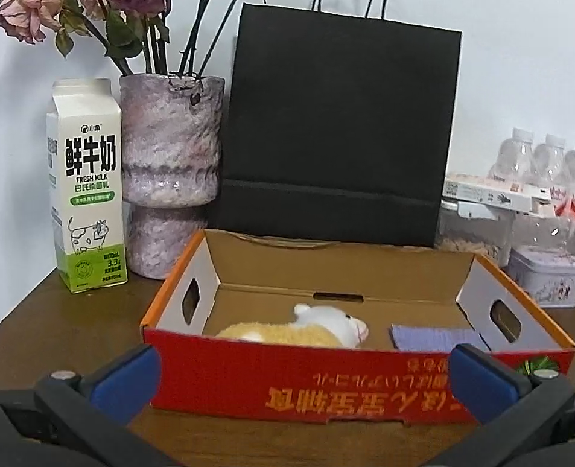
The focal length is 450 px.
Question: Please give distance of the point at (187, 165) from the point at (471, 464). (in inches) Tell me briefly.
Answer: A straight line from the point at (187, 165) to the point at (471, 464) would be 18in long.

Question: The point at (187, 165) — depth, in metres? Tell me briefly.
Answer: In this image, the depth of the point at (187, 165) is roughly 0.48m.

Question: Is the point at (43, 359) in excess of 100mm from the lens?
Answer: Yes.

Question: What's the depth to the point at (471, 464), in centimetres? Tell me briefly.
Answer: The distance between the lens and the point at (471, 464) is 6cm.

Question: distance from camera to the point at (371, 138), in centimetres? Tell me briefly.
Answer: The point at (371, 138) is at a depth of 48cm.

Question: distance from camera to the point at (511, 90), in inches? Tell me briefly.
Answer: From where the picture was taken, the point at (511, 90) is about 23in away.

